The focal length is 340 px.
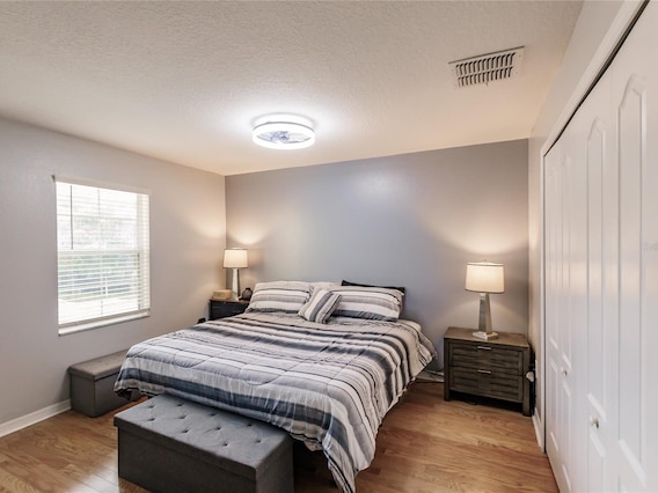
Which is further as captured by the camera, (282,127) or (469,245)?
(469,245)

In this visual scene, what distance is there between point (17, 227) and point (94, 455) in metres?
1.83

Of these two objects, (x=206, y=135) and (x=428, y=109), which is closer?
(x=428, y=109)

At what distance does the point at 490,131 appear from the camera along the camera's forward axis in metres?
3.05

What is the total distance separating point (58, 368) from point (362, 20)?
11.5 feet

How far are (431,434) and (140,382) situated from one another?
7.11 feet

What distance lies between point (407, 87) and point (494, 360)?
232 cm

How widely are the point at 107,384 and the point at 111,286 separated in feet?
3.17

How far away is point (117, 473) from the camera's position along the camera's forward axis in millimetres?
2053

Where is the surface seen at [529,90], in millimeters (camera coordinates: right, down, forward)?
(1302, -1014, 2266)

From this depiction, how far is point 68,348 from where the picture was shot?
2915 millimetres

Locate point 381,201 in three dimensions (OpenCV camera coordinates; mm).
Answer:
(584, -502, 3838)

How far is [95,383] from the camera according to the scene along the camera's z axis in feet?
8.99

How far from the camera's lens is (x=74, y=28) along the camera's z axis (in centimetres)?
151

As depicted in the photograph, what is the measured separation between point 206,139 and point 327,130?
1.15m

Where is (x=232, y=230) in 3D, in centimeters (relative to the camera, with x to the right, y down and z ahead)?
(-138, -22, 476)

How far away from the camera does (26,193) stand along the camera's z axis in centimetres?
263

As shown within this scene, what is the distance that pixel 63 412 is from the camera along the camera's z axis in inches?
111

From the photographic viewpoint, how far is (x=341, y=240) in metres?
4.05

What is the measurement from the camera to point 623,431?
3.42ft

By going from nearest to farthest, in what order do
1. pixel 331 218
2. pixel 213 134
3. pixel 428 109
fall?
pixel 428 109 < pixel 213 134 < pixel 331 218

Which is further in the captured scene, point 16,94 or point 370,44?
point 16,94

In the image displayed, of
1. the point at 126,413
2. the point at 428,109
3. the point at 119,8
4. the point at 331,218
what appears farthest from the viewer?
the point at 331,218
